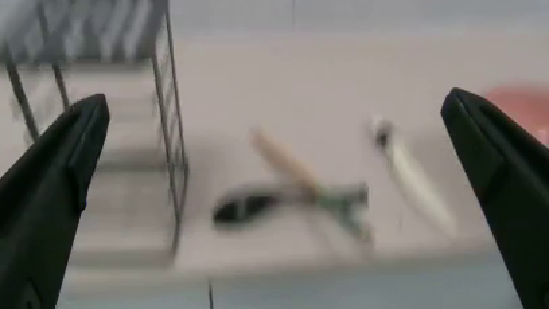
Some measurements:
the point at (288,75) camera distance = 72.5 cm
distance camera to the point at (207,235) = 42.6 cm
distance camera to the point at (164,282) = 38.2 cm
